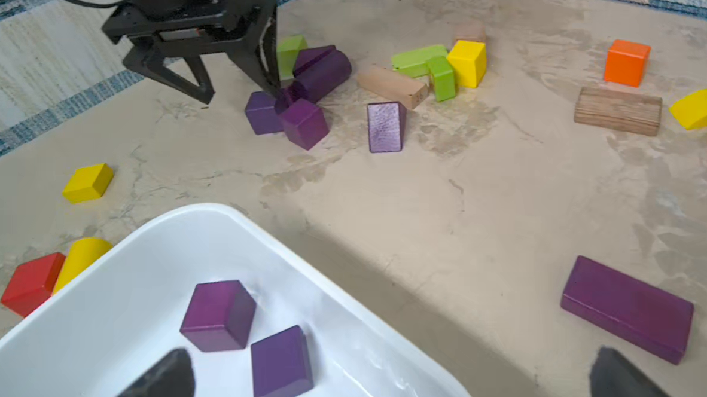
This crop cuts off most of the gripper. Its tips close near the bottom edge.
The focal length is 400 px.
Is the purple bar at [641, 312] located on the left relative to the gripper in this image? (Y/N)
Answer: N
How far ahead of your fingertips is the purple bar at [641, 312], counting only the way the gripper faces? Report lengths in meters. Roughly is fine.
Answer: around 0.09 meters
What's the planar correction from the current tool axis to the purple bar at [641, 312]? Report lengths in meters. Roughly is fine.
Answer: right: 0.13 meters, down: 0.08 meters
